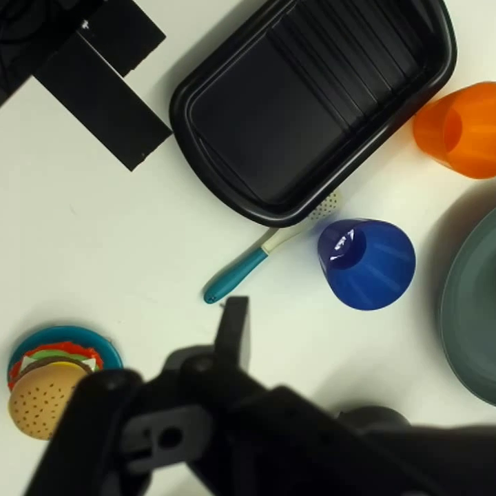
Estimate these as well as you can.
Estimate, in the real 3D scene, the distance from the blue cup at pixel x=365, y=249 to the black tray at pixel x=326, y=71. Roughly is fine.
Roughly 7 in.
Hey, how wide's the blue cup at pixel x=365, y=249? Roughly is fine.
Roughly 3 in.
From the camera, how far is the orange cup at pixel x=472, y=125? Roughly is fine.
Roughly 19 in.
